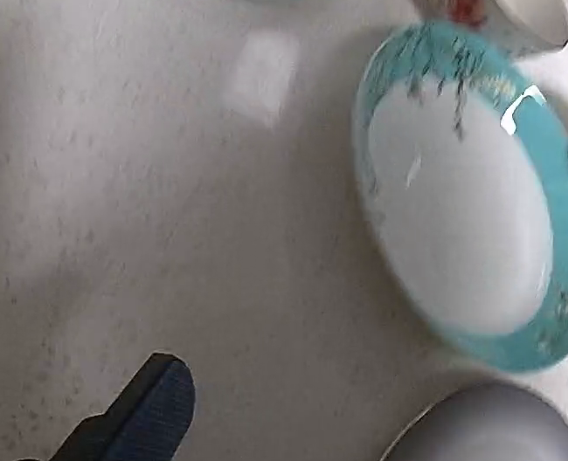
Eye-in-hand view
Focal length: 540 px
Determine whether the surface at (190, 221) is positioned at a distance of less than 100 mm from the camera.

no

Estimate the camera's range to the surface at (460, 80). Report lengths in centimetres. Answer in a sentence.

The surface at (460, 80) sits 28 cm from the camera.

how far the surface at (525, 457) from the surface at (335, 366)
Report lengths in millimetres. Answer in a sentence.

distance from the surface at (525, 457) to the surface at (335, 366) is roughly 125 mm

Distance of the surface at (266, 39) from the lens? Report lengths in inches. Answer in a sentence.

The depth of the surface at (266, 39) is 9 in.

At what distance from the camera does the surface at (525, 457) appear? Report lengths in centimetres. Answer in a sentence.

Relative to the camera, the surface at (525, 457) sits at a depth of 24 cm.

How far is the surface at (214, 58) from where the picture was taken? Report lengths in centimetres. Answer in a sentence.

The distance from the camera to the surface at (214, 58) is 22 cm.

